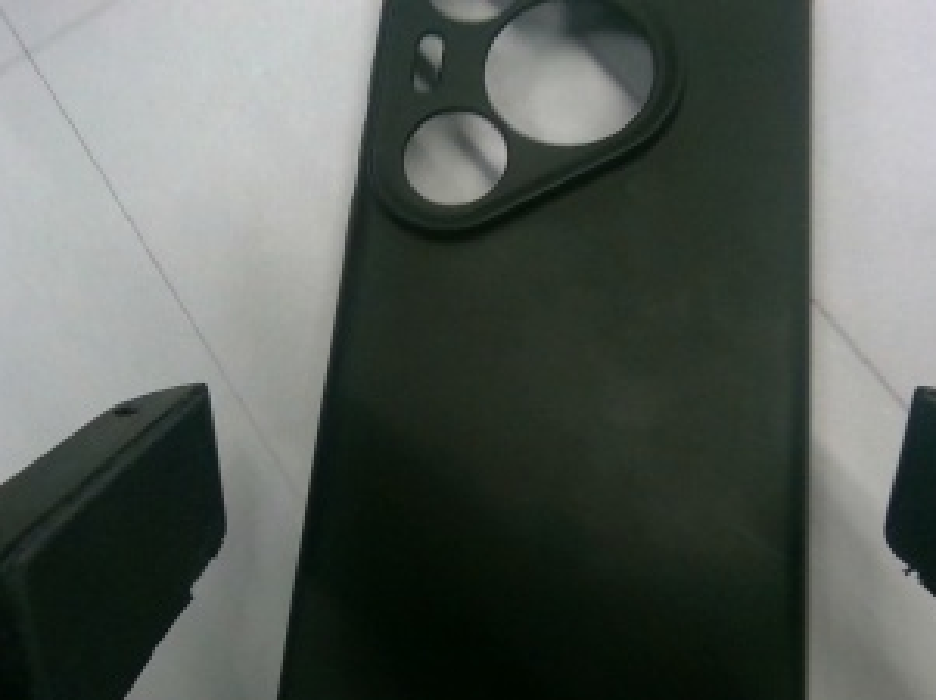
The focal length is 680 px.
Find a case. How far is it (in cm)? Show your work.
Location: (579, 406)
Edge pixels: (326, 372), (805, 374)
Apparent span = √((805 - 326)² + (374 - 372)²) = 479 px
True span ≈ 7.7 cm
Distance from the camera = focal length · true span / apparent span = 680 · 7.7 / 479 = 10.9 cm
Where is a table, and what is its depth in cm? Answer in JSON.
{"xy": [20, 234], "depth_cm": 13.0}
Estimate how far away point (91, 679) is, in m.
0.06
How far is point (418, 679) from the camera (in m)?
0.10
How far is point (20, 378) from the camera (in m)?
0.12
